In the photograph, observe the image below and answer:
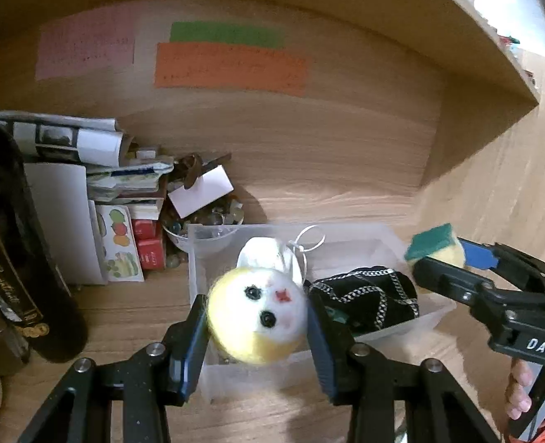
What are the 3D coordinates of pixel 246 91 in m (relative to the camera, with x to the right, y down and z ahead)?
(-0.032, -0.172, 0.304)

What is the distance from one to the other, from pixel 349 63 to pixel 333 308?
0.340m

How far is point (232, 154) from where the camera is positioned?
0.346 metres

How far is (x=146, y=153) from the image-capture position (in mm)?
259

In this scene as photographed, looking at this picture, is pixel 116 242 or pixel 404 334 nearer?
pixel 404 334

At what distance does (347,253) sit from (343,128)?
196 millimetres

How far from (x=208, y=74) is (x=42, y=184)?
0.754ft

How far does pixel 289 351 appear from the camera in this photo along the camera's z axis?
0.098m

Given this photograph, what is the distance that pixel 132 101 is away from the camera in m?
0.259

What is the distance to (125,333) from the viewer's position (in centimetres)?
20.6

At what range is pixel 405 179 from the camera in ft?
1.569

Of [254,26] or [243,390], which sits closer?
[243,390]

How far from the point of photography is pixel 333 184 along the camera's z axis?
0.430 m

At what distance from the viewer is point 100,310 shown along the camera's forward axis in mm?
220

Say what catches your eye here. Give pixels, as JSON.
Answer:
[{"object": "clear plastic bin", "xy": [433, 317]}, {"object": "dark wine bottle", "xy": [7, 251]}]

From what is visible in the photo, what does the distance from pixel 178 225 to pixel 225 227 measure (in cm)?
6.4

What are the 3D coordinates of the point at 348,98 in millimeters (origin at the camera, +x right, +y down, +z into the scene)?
(119, -192, 350)

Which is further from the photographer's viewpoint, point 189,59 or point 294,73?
point 294,73
